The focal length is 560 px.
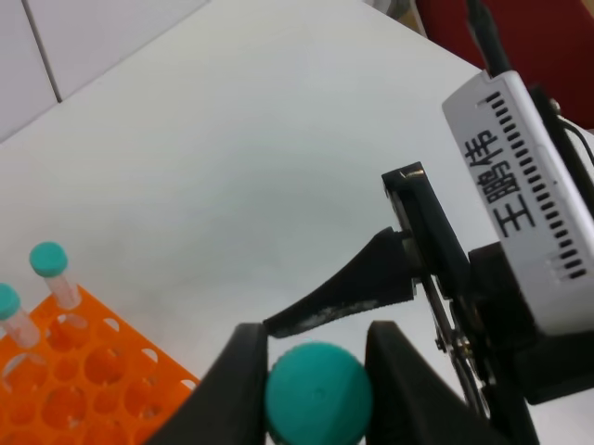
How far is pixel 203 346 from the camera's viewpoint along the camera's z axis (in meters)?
0.453

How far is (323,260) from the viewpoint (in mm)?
507

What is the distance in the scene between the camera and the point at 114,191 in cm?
52.4

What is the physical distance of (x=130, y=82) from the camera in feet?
1.965

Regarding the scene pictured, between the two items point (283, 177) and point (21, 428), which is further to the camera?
point (283, 177)

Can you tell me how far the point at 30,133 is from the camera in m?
0.550

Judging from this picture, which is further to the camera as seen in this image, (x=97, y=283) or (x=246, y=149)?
(x=246, y=149)

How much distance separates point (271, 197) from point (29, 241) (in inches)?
8.44

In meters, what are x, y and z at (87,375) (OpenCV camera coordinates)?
(-0.142, 0.107, 0.389)

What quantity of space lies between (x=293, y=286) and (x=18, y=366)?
21.7cm

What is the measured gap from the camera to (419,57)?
0.664 metres

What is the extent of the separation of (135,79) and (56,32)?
0.104 m

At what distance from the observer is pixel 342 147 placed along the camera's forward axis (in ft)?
1.903

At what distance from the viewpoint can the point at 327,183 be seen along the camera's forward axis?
554mm

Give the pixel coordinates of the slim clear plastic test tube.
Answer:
(317, 398)

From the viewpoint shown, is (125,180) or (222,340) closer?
(222,340)

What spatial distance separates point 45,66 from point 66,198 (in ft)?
0.409

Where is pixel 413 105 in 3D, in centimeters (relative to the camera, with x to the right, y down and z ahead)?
(12.9, -12.5, 62.1)
